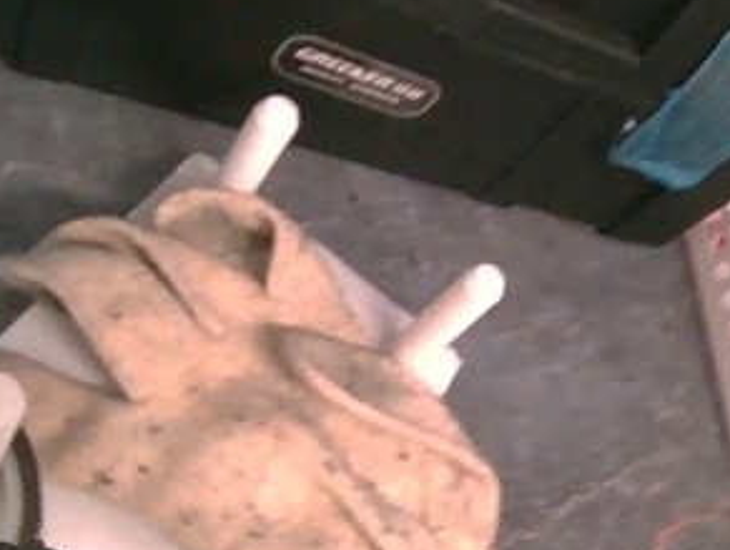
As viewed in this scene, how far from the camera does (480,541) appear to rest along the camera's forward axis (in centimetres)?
33.0

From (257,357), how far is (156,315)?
33 mm

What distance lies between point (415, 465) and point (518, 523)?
5.3 centimetres

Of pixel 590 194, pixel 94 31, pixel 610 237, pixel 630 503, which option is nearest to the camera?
pixel 94 31

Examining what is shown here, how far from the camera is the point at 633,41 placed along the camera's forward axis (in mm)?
332

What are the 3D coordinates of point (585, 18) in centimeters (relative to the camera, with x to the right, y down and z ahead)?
(7.4, -8.6, 32.4)

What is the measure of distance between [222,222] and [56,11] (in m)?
0.085

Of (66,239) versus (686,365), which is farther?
(686,365)

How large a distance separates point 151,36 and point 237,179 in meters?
0.060

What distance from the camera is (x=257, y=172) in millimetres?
318

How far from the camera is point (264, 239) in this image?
0.330 meters

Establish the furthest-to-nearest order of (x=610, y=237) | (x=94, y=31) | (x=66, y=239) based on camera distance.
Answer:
(x=610, y=237), (x=94, y=31), (x=66, y=239)

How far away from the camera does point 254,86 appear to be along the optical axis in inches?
14.25

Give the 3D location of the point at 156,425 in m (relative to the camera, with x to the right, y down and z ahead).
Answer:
(-0.059, 0.043, 0.289)

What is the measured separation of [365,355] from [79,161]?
4.68 inches

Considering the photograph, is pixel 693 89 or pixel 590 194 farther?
pixel 590 194

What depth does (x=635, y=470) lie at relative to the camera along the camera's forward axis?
38.9 cm

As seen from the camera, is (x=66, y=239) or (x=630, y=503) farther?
(x=630, y=503)

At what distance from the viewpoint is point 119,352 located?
29.3 cm

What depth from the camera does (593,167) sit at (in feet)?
1.302

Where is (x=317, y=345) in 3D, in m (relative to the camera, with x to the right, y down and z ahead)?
(-0.015, 0.023, 0.320)

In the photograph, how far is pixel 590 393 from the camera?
0.402 metres

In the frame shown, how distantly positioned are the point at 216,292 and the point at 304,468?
6.2cm
